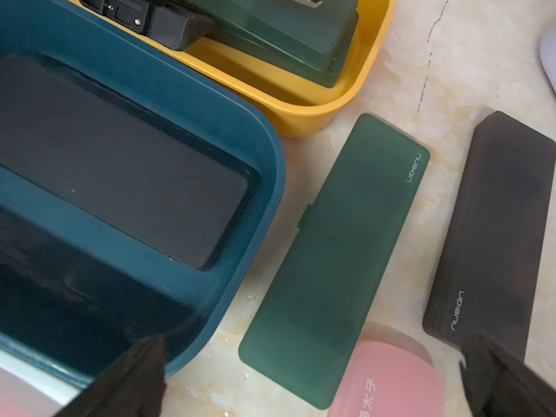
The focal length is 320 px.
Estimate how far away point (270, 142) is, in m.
0.208
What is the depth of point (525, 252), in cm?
26.2
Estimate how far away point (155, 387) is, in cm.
9.1
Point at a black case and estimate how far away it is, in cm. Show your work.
Pixel: (483, 291)
Edges: (449, 224), (542, 241)
Size in the image = sqrt((542 - 449)^2 + (241 - 224)^2) = 95 px
Actual size: about 7.7 cm
Depth = focal length * actual size / size in the image = 320 * 7.7 / 95 = 25.9 cm
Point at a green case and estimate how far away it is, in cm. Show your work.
Pixel: (299, 341)
Edges: (280, 384), (402, 133)
Size in the image = sqrt((402 - 280)^2 + (384 - 133)^2) = 279 px
Actual size: about 19.8 cm
Depth = focal length * actual size / size in the image = 320 * 19.8 / 279 = 22.7 cm
